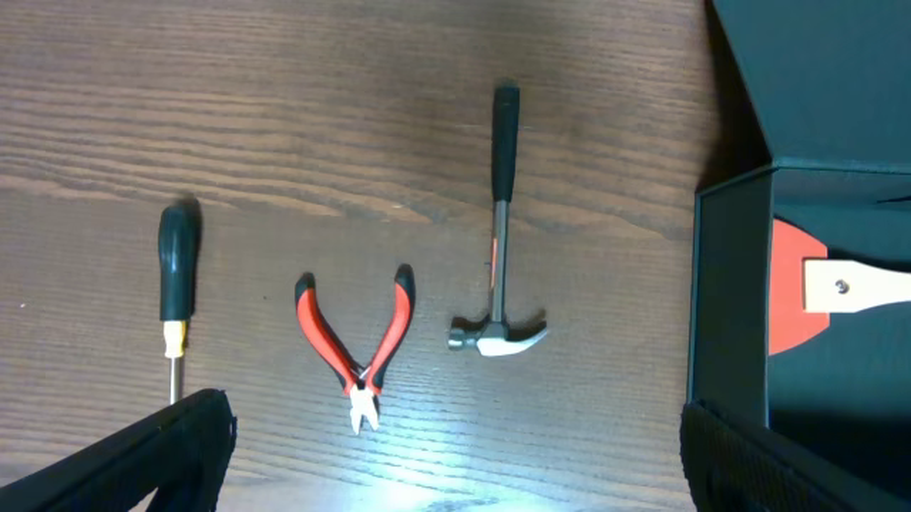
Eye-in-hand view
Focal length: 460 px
(1) I need the distance between the fingertips and the small hammer. [cm]
Solution: 21.0 cm
(2) Estimate the straight-line distance from the gripper tips to the green-handled screwdriver. [cm]
Solution: 28.0 cm
(3) Where does the orange scraper sit, left or right, with respect to the gripper?
Solution: Right
(4) In image terms, is the dark teal-green cardboard box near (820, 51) left of the end effector? (Y/N)
Solution: N
(5) how far do the fingers have to go forward to get to the orange scraper
[cm]
Solution: 18.5 cm
(6) Teleop check — nudging the hand 40 cm forward, would it still be short of the dark teal-green cardboard box? (Y/N)
Solution: N
